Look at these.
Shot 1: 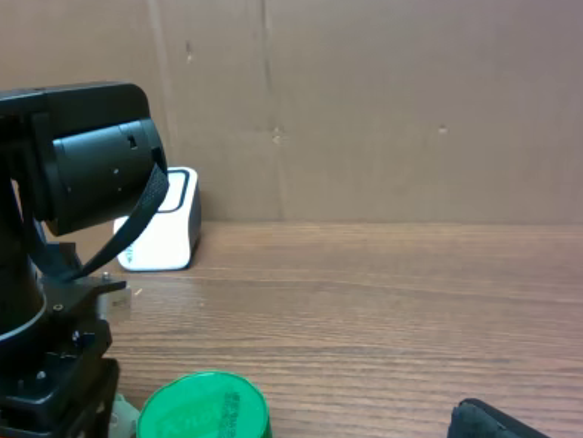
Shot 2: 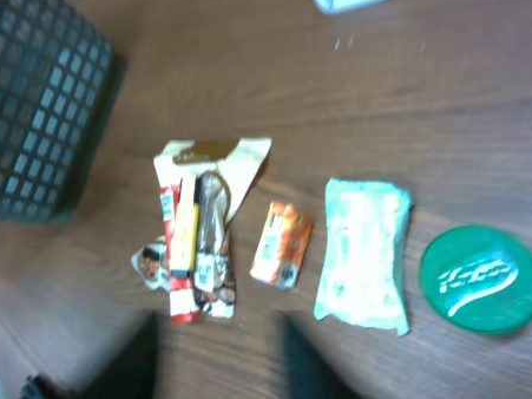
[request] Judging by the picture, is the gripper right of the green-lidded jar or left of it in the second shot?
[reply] left
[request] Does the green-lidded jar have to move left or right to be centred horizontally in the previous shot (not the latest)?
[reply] right
